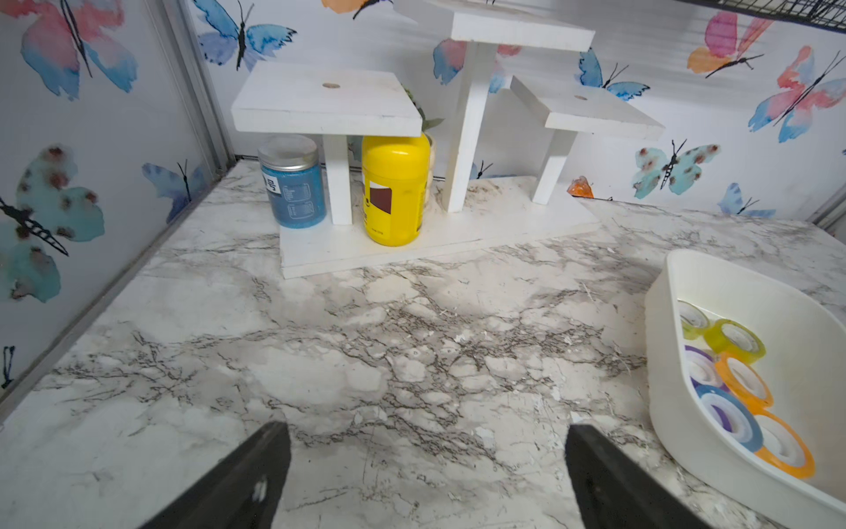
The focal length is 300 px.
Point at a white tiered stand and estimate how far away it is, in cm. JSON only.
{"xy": [327, 97], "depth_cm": 26.3}
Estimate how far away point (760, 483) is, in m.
0.194
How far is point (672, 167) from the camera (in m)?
0.546
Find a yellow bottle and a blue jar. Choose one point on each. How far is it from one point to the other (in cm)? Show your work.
Yellow bottle: at (396, 188), depth ≈ 30.3 cm
Blue jar: at (293, 184), depth ≈ 32.2 cm
Offset across the image ≈ 11.5 cm
Depth offset = 32.2 - 30.3 = 1.9 cm
Straight-line distance = sqrt(offset across the image^2 + depth offset^2) = sqrt(11.5^2 + 1.9^2) = 11.7 cm
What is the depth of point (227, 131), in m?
0.500
